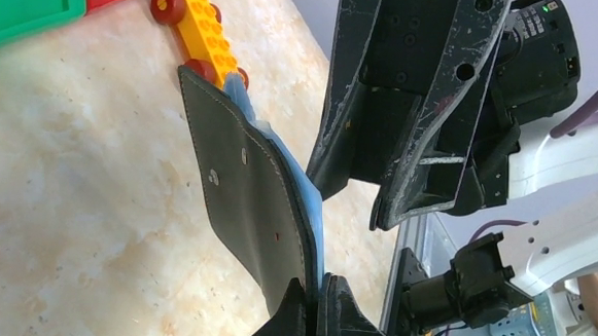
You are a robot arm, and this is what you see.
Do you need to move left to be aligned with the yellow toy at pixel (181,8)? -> Yes
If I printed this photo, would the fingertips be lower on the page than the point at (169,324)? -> No
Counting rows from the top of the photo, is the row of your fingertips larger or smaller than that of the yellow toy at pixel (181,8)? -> Larger
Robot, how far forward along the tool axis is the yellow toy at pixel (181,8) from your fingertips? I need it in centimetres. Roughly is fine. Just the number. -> 29
